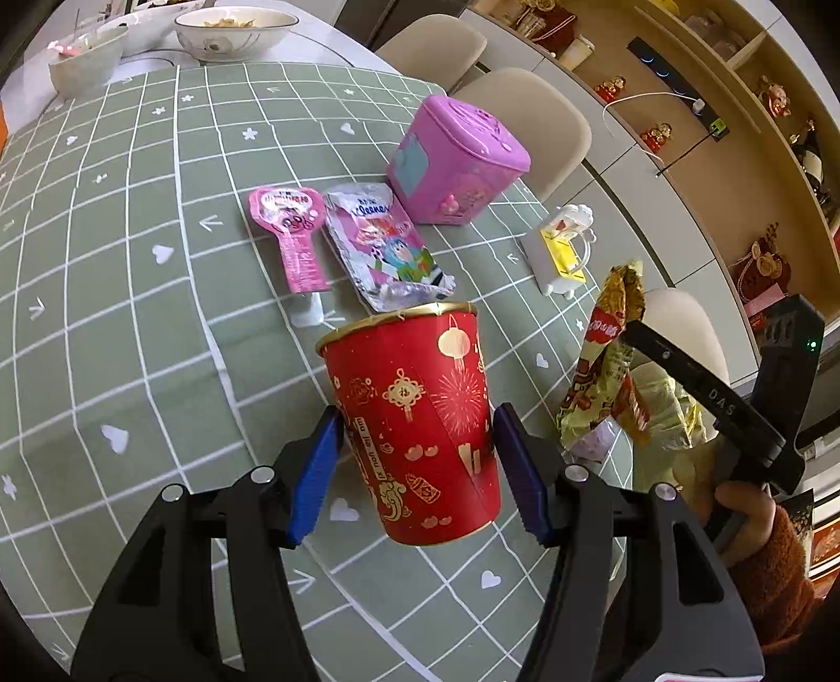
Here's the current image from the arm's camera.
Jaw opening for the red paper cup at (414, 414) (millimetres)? 51 millimetres
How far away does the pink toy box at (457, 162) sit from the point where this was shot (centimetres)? 19.4 centimetres
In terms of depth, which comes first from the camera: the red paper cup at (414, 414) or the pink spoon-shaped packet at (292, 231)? the red paper cup
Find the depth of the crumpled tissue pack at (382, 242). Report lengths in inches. 8.3 inches
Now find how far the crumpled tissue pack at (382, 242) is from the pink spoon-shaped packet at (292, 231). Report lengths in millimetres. 62 millimetres
